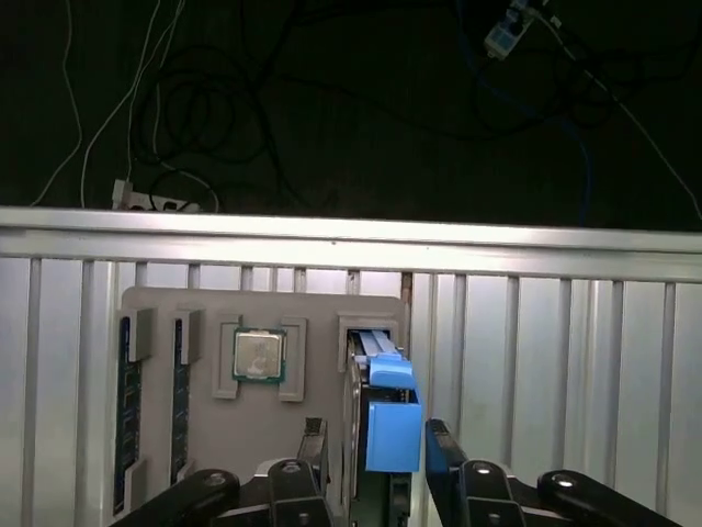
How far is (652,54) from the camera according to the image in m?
1.137

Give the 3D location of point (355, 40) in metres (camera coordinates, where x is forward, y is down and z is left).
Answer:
(1.138, -0.605, -0.013)

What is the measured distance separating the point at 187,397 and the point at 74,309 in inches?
4.31

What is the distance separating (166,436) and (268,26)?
113.0cm

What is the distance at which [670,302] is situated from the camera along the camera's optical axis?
1.063 ft

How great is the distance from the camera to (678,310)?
32.3 centimetres

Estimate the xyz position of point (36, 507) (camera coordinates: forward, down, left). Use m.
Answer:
(0.322, 0.179, 0.236)

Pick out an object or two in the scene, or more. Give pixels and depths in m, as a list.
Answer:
- disk (392, 426): 0.164 m

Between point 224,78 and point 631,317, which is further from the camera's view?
point 224,78

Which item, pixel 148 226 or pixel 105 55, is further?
pixel 105 55

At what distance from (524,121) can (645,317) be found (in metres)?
0.953

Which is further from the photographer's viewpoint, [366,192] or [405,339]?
[366,192]

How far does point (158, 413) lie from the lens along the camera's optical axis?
1.031 ft

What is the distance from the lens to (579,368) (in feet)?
1.062

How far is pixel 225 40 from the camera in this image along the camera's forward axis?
3.761 ft

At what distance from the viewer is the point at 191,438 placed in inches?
12.38

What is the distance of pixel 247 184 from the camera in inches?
45.13

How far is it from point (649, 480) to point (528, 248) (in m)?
0.198
